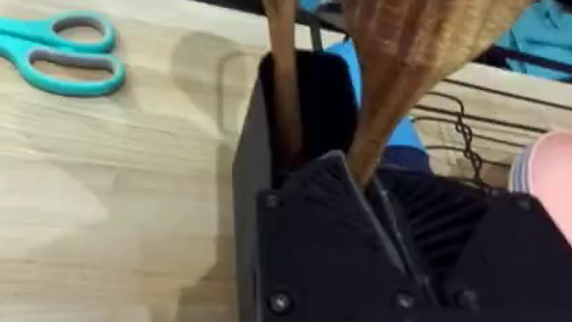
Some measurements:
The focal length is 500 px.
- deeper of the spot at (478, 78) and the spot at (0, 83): The spot at (478, 78)
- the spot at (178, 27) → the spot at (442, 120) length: 26.7 centimeters
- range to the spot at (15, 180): 30.2 centimeters
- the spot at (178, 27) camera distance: 42.0 centimeters
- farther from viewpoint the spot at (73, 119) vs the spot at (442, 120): The spot at (442, 120)
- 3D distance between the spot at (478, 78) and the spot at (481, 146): 9.9 centimeters
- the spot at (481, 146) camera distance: 50.1 centimeters
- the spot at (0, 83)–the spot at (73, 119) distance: 5.4 centimeters
